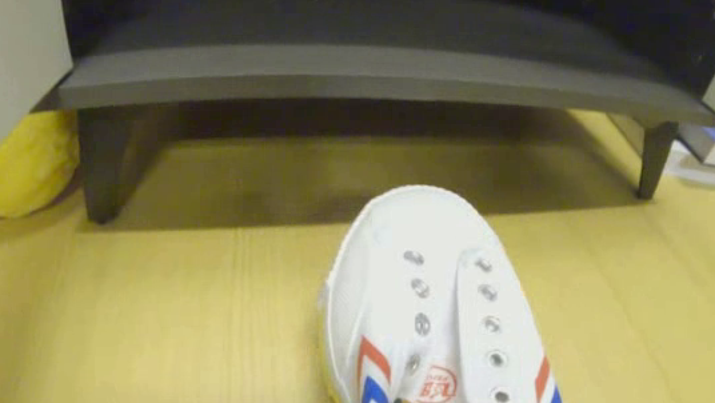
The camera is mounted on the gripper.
How much more distant than the floor @ (247, 328) is pixel (627, 154)?
=> 19.3 centimetres
Quick one: pixel (570, 331) or pixel (446, 154), which is farther out from the camera?
=> Pixel (446, 154)
Compared with pixel (78, 364), is pixel (266, 203) closer to the camera? (yes/no)
=> No
Which is more close to camera, pixel (50, 242) or pixel (552, 231)?
=> Pixel (50, 242)
The floor @ (247, 328) from pixel (266, 203), distance?
=> 11.1 centimetres
